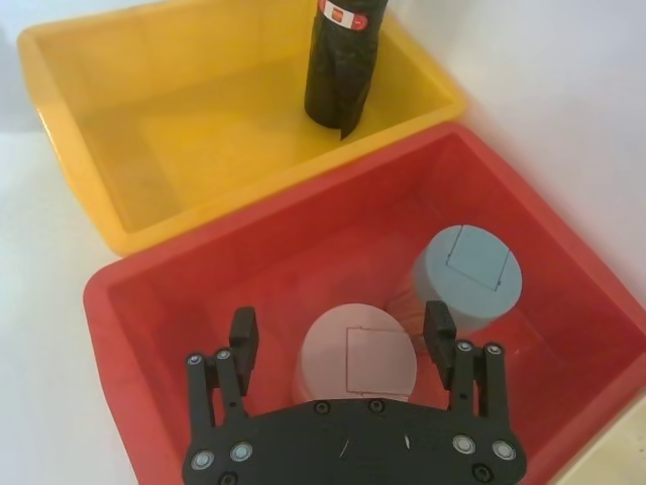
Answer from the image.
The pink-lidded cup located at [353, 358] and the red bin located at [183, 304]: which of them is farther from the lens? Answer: The red bin
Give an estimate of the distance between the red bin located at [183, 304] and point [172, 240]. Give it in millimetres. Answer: 57 mm
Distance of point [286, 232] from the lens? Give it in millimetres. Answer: 233 mm
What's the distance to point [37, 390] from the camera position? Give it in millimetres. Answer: 221 mm
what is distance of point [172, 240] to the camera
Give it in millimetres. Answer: 191 mm
